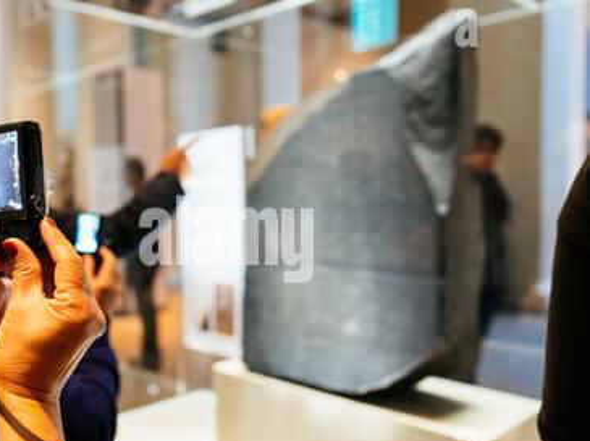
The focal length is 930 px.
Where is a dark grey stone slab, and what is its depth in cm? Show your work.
Location: (374, 226)
Edges: (341, 391), (438, 20)
Size in the image = sqrt((438 - 341)^2 + (391 - 20)^2) = 383 px
Physical size: about 111.8 cm
Distance = focal length * physical size / size in the image = 930 * 111.8 / 383 = 271.5 cm
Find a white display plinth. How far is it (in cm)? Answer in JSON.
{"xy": [372, 432], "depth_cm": 264.5}
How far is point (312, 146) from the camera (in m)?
2.88
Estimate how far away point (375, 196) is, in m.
2.70
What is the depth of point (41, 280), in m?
1.43
